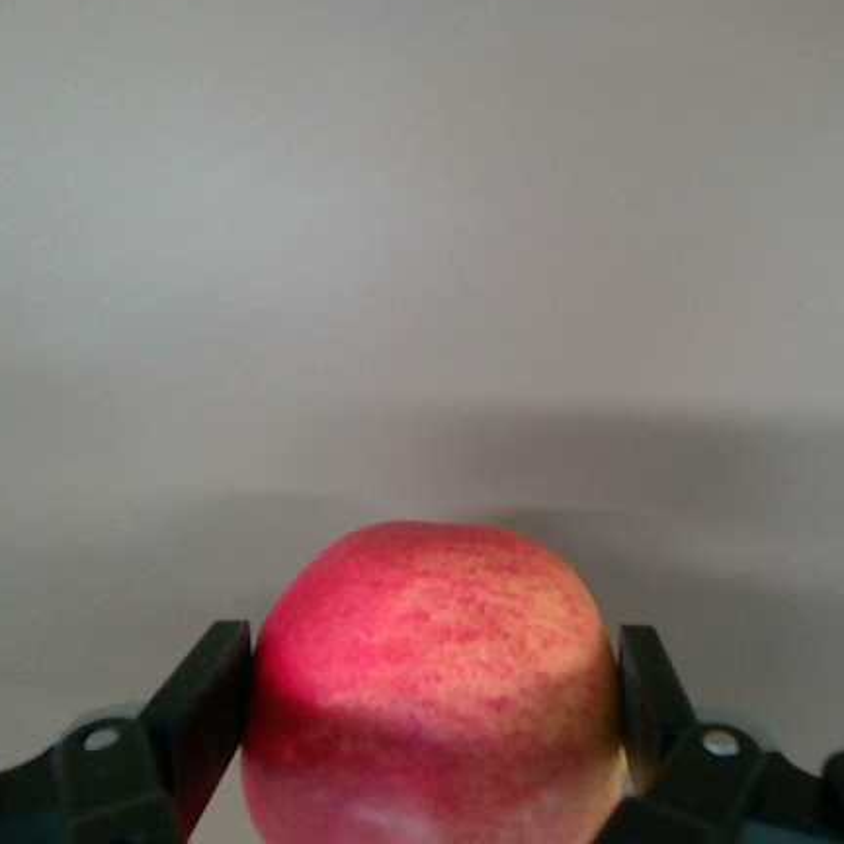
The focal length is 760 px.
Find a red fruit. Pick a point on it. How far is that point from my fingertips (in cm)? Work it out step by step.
Where the fingertips would meet: pixel (439, 653), depth ≈ 16.4 cm
Red fruit: pixel (434, 706), depth ≈ 12.7 cm
Ahead = object depth - fingertip depth = 12.7 - 16.4 = -3.7 cm
Right of the fingertips ≈ 0.2 cm
Down from the fingertips ≈ -0.5 cm
Total distance = sqrt(ahead^2 + right^2 + down^2) = sqrt((-3.7)^2 + 0.2^2 + (-0.5)^2) = 3.7 cm
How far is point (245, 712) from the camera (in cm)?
14.9
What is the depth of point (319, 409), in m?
0.229
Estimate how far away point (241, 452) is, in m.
0.230
